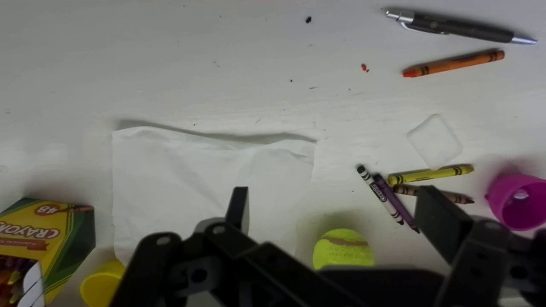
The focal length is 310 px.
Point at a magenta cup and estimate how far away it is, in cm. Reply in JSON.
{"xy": [516, 194], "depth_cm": 33.5}
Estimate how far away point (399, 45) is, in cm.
28.2
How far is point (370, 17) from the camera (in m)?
0.273
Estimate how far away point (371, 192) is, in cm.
34.0
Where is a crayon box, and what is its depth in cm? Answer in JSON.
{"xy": [46, 227], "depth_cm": 29.9}
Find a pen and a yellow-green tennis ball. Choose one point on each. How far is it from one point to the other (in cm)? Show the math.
Pen: pixel (361, 169), depth ≈ 32.7 cm
Yellow-green tennis ball: pixel (342, 247), depth ≈ 32.3 cm
Gap in the image plane ≈ 8.4 cm
Depth gap = 32.7 - 32.3 = 0.4 cm
Total distance = √(gap in the image plane² + depth gap²) = √(8.4² + 0.4²) = 8.4 cm
